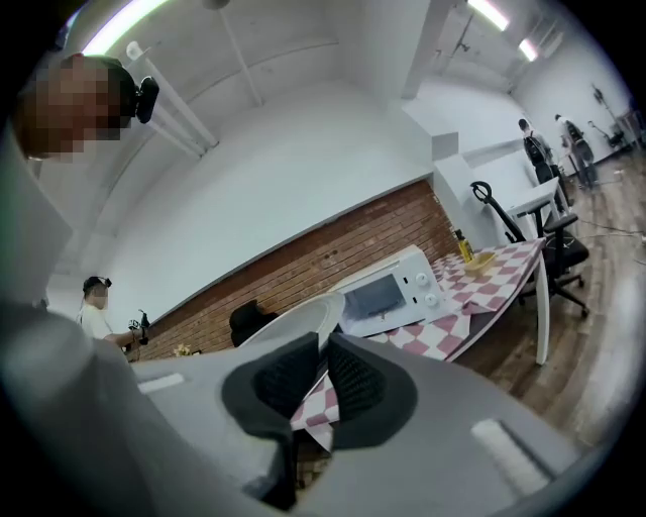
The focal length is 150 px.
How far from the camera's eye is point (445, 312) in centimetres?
41.7

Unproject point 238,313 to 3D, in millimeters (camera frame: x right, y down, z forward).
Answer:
(-676, 453, 1082)

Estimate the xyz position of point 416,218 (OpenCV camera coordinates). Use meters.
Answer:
(0.817, -0.336, 1.205)

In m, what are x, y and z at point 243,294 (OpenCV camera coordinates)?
(-0.691, 0.326, 1.212)

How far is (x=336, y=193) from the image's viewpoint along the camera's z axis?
111.4 centimetres

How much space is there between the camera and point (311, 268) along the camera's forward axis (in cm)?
120.2

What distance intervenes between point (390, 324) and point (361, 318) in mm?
202

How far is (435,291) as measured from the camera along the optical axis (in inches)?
16.83

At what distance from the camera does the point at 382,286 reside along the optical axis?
0.801 meters

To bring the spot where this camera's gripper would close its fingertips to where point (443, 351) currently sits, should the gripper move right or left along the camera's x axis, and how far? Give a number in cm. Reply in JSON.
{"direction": "right", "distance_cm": 32.4}

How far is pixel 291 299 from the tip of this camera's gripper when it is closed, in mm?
1150

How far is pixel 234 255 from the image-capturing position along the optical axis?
3.648ft

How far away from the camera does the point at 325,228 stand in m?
1.222

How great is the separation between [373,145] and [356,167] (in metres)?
0.303

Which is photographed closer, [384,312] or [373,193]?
[384,312]

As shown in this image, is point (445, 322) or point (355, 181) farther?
point (355, 181)

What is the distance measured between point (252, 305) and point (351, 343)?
1.157 metres

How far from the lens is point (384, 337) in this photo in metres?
0.540

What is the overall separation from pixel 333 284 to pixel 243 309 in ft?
2.426

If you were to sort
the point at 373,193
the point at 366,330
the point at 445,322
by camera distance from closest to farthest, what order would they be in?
1. the point at 445,322
2. the point at 366,330
3. the point at 373,193

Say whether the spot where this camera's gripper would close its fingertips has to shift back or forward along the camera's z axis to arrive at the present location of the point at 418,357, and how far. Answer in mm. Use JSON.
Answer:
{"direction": "back", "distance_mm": 46}

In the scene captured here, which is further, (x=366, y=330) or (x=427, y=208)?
(x=427, y=208)

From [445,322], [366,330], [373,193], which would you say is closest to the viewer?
[445,322]

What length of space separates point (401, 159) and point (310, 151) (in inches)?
31.36

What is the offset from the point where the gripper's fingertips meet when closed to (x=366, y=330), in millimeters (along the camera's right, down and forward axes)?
(193, 266, 499)

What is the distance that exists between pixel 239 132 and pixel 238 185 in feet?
2.317

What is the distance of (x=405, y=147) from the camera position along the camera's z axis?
3.699 ft
